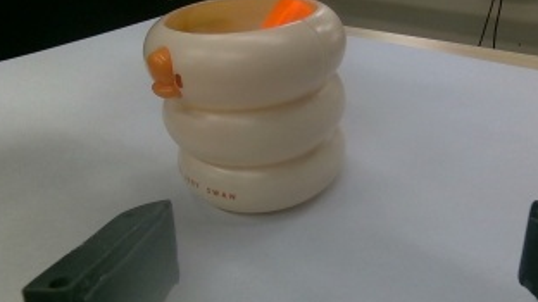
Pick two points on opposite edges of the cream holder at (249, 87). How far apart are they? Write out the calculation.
Real span ~ 9.2 cm
Edges: (164, 103), (344, 103)
Span in pixels = 344 - 164 = 180 px
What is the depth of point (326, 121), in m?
0.196
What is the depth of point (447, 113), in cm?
29.6
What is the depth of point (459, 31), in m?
1.321
